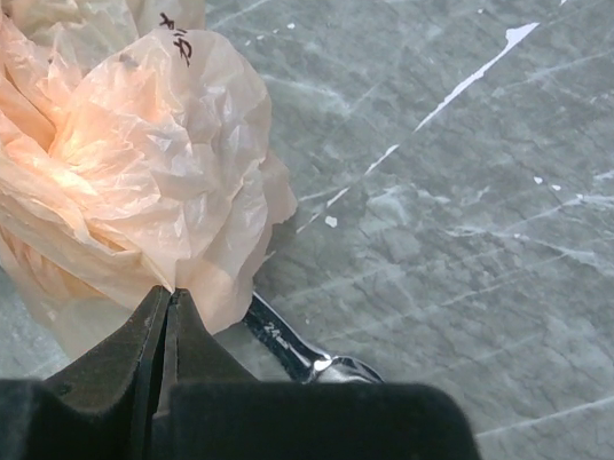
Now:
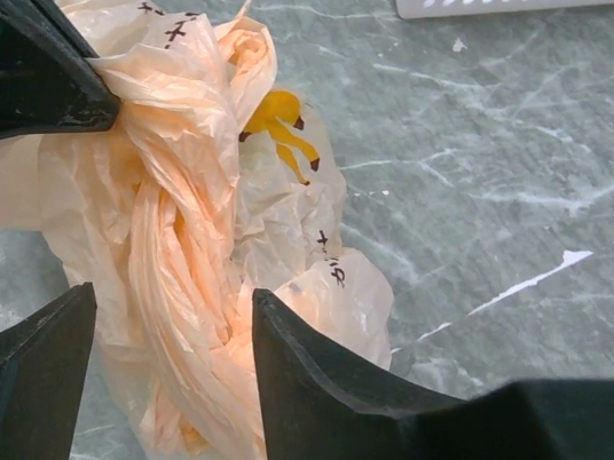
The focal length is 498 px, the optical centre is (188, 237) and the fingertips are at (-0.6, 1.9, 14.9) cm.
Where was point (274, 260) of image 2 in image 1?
[102, 48]
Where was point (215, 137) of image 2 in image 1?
out of view
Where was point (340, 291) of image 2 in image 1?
[185, 67]
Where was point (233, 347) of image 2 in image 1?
[58, 145]
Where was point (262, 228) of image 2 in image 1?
[74, 7]
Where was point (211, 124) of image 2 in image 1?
out of view
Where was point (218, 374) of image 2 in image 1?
[21, 165]
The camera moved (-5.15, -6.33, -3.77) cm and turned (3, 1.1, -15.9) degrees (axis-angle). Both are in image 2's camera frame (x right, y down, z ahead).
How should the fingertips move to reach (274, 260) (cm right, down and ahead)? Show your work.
Match in image 1: (102, 48)
Lens distortion: small
Without the rotation = (102, 48) rotated by (-3, -1.1, 15.9) degrees = (145, 59)
Shift in y = 59 - 260 = -201 px
Pixels from centre = 59 - 237 = -178 px
Depth = (focal length * move down - pixels from centre * move ahead) / shift = (498 * (-6.33) - (-178) * (-3.77)) / (-201) = (-3152.34 - 671.06) / (-201) = -3823.4 / (-201) = 19.0 cm
Right of the camera = (x - centre x) * depth / focal length = (274 - 188) * 19.0 / 498 = 3.3 cm
Down from the camera = (y - centre y) * depth / focal length = (260 - 237) * 19.0 / 498 = 0.9 cm
Offset = (right, down, depth) - fingertips = (3.3, 0.9, 19.0) - (-0.6, 1.9, 14.9) = (3.9, -1.0, 4.1) cm
Between the fingers? no
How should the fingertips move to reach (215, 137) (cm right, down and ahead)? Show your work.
Match in image 1: out of view, so can't triangulate
Depth by eye ≈ 14.8 cm
Right of the camera = (x - centre x) * depth / focal length = (215 - 188) * 14.8 / 498 = 0.8 cm
Down from the camera = (y - centre y) * depth / focal length = (137 - 237) * 14.8 / 498 = -3.0 cm
Offset = (right, down, depth) - fingertips = (0.8, -3.0, 14.8) - (-0.6, 1.9, 14.9) = (1.4, -4.9, -0.1) cm
Between the fingers? no
